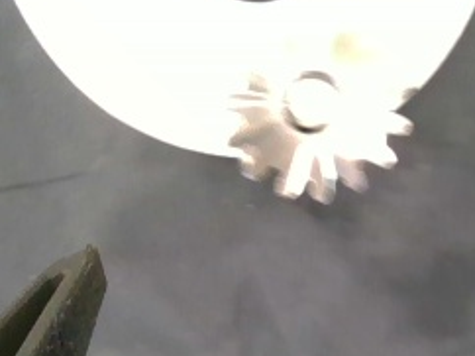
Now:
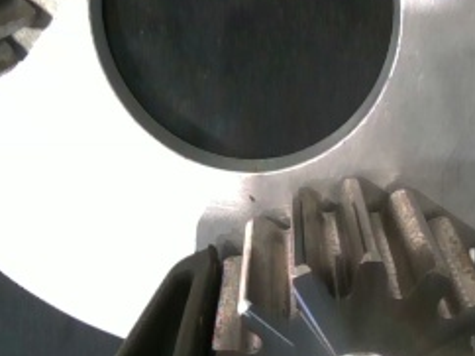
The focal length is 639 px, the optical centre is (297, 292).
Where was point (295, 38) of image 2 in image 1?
out of view
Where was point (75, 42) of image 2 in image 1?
out of view
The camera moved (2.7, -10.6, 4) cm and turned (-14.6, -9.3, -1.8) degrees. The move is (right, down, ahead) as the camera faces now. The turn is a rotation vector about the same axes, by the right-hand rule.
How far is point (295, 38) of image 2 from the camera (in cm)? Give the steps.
Match in image 1: out of view, so can't triangulate
Estimated depth ≈ 11.0 cm
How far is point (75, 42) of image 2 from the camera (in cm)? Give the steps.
Match in image 1: out of view, so can't triangulate
Estimated depth ≈ 10.7 cm
